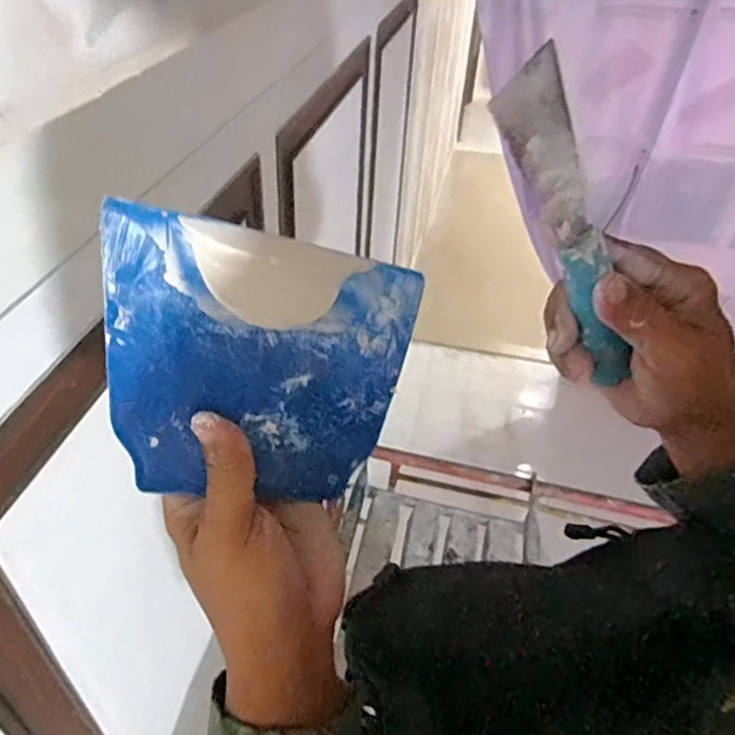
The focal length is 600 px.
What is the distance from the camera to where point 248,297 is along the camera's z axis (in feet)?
0.918

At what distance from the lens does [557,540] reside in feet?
5.065

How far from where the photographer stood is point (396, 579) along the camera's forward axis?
0.399 m

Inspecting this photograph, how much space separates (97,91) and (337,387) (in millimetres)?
182

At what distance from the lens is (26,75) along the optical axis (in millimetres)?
206

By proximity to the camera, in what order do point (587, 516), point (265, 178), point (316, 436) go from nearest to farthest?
point (316, 436), point (265, 178), point (587, 516)

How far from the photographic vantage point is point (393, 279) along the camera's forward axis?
325mm

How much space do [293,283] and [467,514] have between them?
4.853ft

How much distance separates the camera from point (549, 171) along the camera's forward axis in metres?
0.285

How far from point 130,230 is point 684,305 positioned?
28.0 centimetres

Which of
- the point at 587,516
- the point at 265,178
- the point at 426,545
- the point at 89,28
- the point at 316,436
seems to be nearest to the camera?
the point at 89,28

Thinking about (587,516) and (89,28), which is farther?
(587,516)

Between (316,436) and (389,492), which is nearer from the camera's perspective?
(316,436)

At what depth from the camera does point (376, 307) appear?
32.1cm

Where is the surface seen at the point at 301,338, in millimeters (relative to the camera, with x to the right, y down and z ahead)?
(-34, -15, 298)

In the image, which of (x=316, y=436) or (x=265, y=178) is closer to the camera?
(x=316, y=436)

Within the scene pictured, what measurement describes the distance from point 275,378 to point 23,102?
158mm

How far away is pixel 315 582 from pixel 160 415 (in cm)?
10.4

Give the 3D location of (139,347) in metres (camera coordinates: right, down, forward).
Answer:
(-0.102, -0.009, 0.255)

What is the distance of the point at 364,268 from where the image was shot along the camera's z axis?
1.038 ft

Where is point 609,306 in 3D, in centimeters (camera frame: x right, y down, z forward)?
(12.2, -3.2, 32.5)

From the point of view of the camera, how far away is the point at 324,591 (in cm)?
27.4
